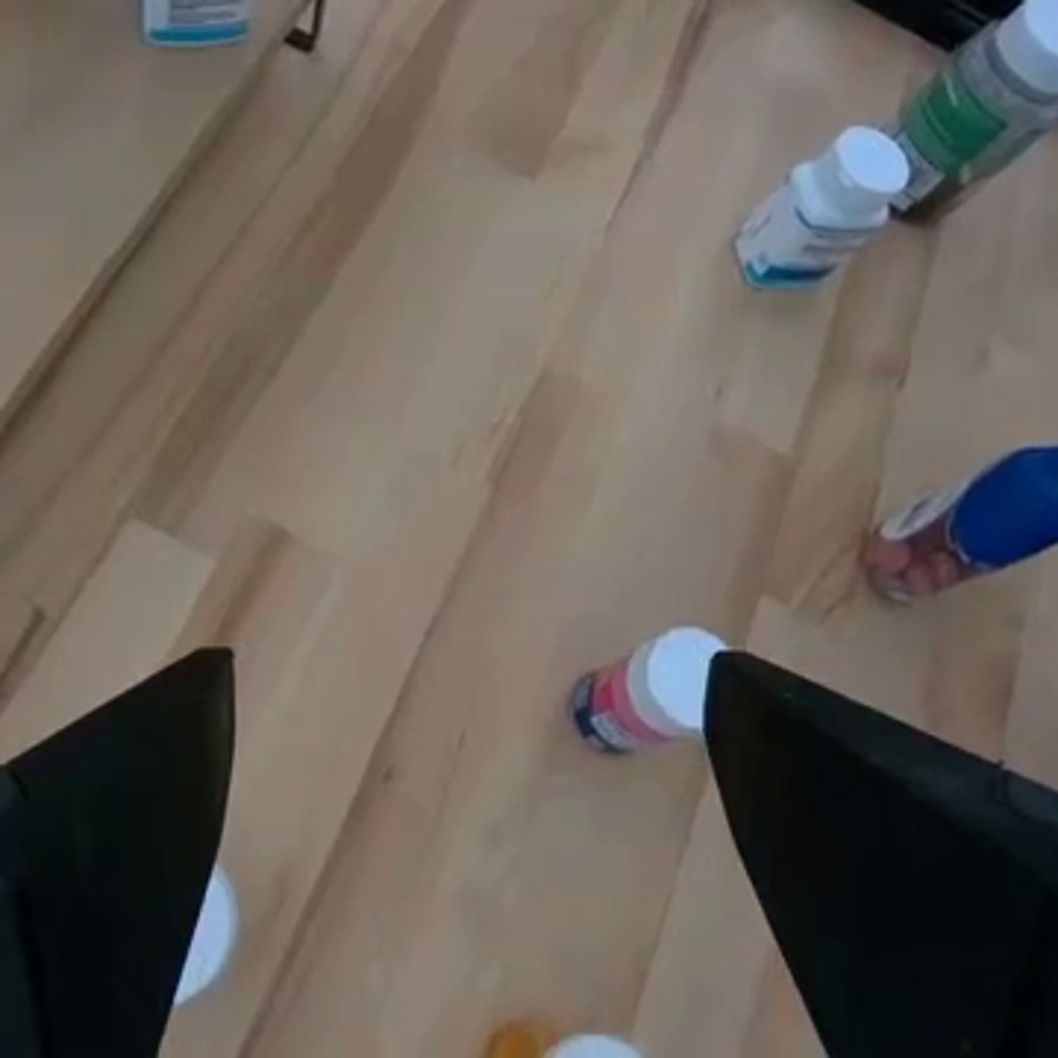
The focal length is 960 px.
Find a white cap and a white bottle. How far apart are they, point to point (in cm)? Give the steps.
White cap: at (1044, 60), depth: about 48.0 cm
White bottle: at (821, 216), depth: about 46.9 cm
Gap across the image: about 14.6 cm
Depth gap = 48.0 - 46.9 = 1.1 cm
Total distance = sqrt(gap across the image^2 + depth gap^2) = sqrt(14.6^2 + 1.1^2) = 14.6 cm
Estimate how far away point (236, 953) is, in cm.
35.6
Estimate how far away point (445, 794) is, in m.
0.394
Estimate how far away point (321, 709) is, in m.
0.394
